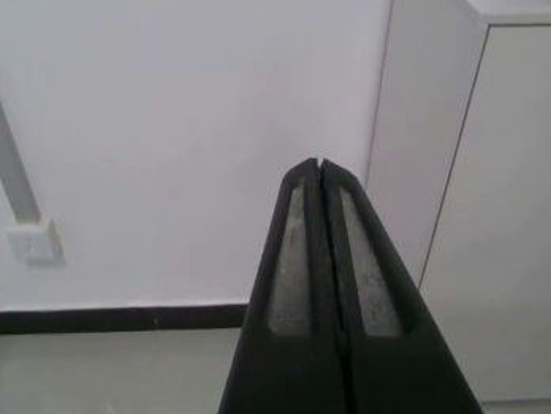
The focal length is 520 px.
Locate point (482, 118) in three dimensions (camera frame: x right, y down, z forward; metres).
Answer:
(0.179, -0.077, 0.442)

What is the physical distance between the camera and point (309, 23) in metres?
0.654

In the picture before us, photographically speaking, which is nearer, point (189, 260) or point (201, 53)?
point (201, 53)

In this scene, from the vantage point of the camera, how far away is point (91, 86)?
2.241 feet

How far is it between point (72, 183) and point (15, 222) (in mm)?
121

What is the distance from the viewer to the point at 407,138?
59.3 cm

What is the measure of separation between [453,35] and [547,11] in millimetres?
78

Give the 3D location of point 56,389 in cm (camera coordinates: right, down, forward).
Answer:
(-38.7, 32.1, 90.4)

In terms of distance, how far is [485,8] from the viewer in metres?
0.390

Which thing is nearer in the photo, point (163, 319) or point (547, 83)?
point (547, 83)

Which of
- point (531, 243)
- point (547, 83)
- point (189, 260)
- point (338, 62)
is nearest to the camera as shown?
point (547, 83)

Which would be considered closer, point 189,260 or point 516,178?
point 516,178

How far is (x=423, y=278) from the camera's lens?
57.3cm

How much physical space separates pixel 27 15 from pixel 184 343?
61.2cm

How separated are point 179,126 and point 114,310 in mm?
402

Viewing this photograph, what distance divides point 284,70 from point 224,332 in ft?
1.714

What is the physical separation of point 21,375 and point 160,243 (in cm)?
36.1

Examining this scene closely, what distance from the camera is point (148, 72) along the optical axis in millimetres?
677

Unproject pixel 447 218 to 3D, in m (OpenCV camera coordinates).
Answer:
(0.173, 0.011, 0.516)

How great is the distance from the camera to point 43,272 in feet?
2.908

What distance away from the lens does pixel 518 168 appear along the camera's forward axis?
485 mm

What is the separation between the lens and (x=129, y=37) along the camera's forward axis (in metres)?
0.648

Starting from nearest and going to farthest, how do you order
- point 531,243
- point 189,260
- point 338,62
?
point 531,243 < point 338,62 < point 189,260
